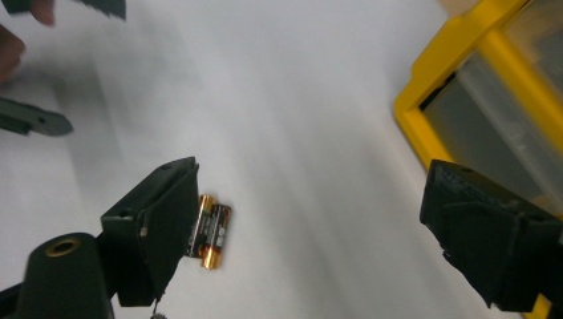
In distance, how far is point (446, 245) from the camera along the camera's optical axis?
8.4 centimetres

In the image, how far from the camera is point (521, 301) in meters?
0.067

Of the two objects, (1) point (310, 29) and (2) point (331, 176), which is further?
(1) point (310, 29)

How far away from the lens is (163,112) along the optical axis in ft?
0.890

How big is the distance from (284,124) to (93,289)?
0.778 ft

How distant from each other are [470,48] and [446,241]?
158mm

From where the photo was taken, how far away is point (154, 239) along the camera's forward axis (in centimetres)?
6.8

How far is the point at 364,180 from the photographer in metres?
0.264

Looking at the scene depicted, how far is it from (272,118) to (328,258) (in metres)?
0.135

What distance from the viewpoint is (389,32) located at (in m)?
0.327

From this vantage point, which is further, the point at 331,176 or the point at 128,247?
the point at 331,176

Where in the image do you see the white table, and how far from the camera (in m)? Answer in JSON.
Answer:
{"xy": [279, 87], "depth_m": 0.291}

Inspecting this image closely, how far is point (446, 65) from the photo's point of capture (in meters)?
0.203

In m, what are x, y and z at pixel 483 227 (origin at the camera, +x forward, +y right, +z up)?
(0.070, 0.050, -0.017)

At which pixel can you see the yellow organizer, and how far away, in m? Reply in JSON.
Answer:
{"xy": [466, 80], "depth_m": 0.197}

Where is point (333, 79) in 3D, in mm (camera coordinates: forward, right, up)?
(300, 55, 83)

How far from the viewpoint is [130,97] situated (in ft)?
0.897

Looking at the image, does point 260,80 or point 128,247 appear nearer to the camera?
point 128,247

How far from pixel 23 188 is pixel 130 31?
0.178 meters
